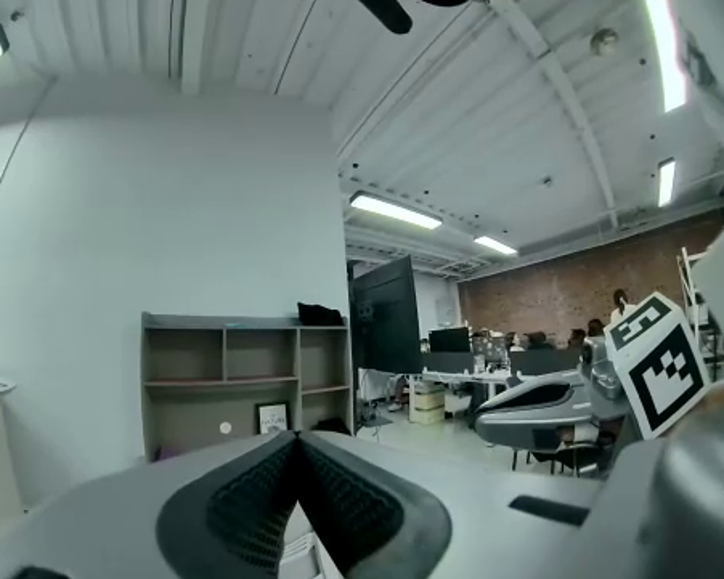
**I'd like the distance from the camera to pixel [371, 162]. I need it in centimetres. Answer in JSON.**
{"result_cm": 244.0}

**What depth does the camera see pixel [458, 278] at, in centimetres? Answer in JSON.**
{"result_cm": 593.9}

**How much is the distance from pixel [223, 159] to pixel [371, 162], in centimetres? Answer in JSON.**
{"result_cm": 170.5}

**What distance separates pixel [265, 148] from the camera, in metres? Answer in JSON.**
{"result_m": 1.250}

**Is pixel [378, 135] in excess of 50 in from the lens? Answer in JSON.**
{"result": true}

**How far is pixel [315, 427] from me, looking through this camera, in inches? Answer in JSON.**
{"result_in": 41.5}

